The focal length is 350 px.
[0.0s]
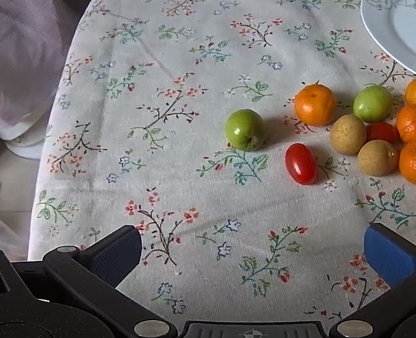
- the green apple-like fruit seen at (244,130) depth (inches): 9
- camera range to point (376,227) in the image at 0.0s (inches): 5
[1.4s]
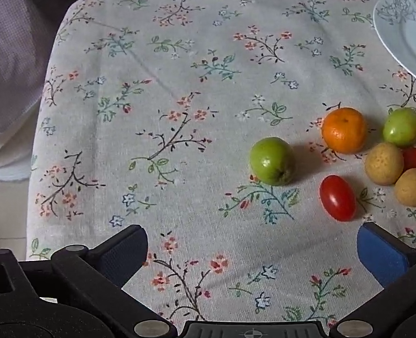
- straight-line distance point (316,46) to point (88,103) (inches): 8
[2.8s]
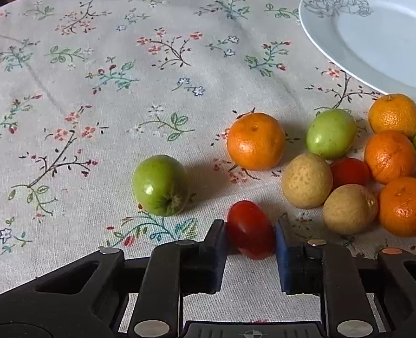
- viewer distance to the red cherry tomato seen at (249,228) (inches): 6
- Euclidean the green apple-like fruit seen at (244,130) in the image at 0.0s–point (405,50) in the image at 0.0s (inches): 7
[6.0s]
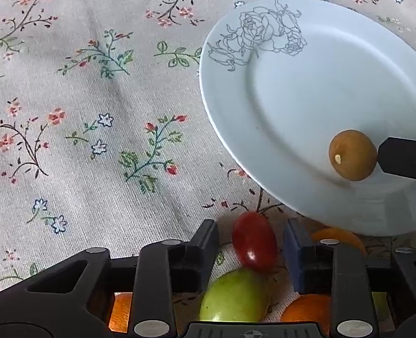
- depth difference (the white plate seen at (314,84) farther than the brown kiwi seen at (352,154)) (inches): 2
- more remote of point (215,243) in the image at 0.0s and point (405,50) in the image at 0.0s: point (405,50) in the image at 0.0s
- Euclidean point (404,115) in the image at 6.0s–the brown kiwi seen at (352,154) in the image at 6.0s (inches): 3
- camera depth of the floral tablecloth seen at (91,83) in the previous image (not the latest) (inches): 9
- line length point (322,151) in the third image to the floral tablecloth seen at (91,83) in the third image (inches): 7
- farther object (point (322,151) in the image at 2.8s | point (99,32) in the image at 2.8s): point (99,32) in the image at 2.8s
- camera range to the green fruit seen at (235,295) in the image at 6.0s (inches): 5
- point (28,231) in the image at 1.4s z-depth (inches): 9
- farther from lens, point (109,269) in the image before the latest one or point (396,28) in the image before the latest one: point (396,28) in the image before the latest one
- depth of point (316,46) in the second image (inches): 11
